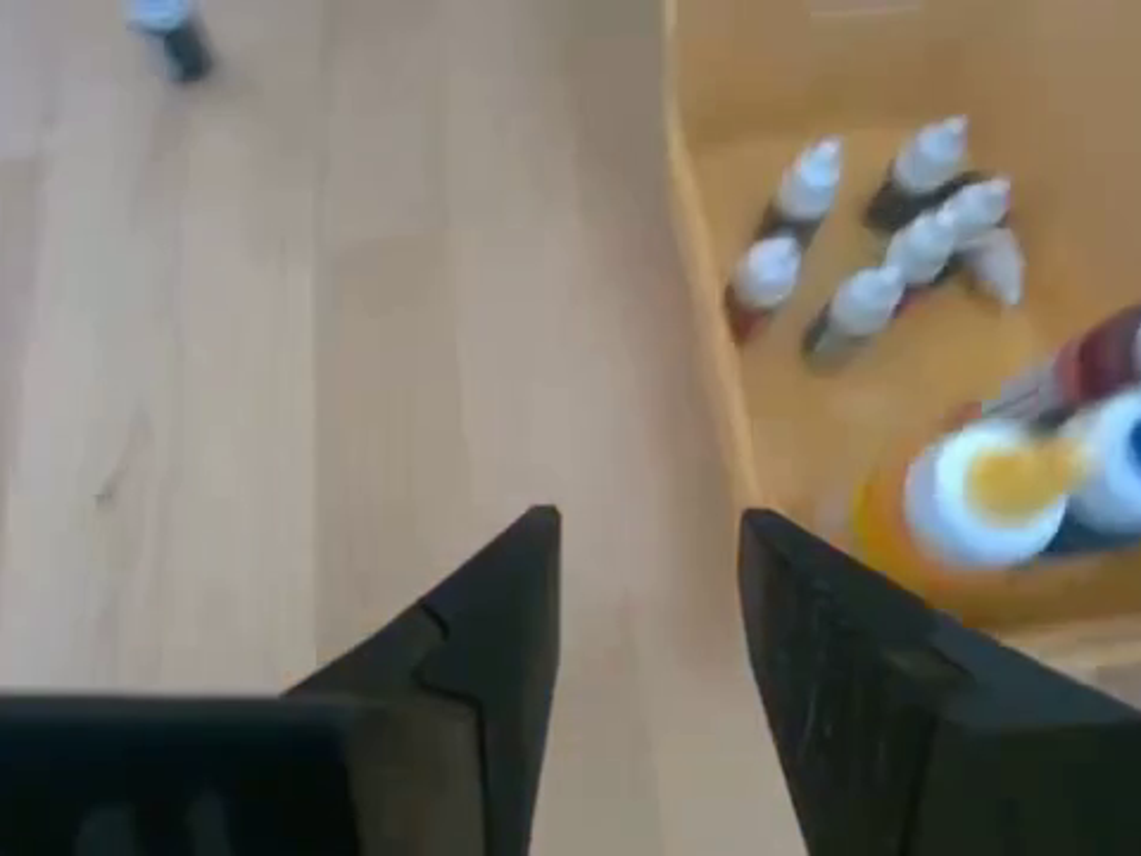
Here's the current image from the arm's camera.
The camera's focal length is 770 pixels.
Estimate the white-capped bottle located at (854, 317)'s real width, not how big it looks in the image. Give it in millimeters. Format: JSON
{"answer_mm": 17}
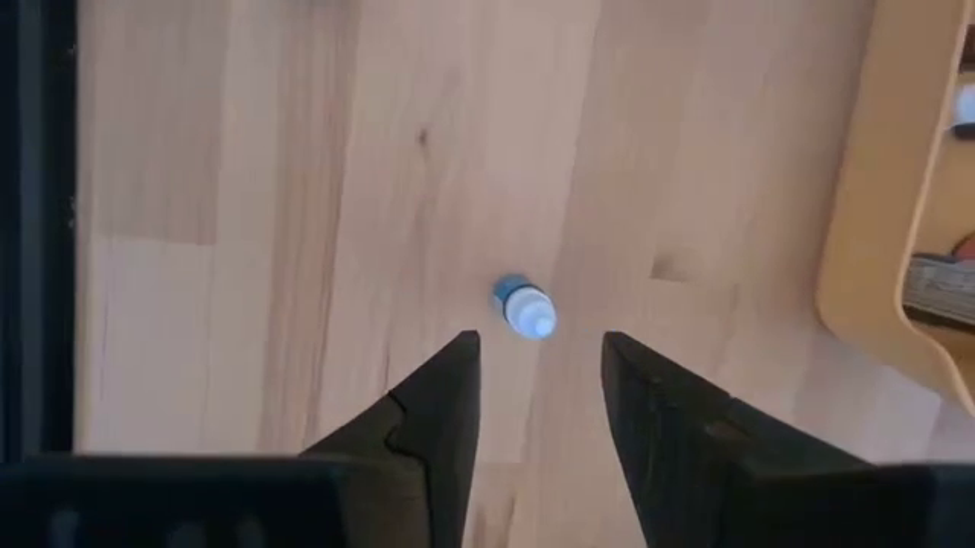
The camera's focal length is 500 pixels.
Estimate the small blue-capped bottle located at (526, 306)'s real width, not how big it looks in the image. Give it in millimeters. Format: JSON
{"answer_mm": 17}
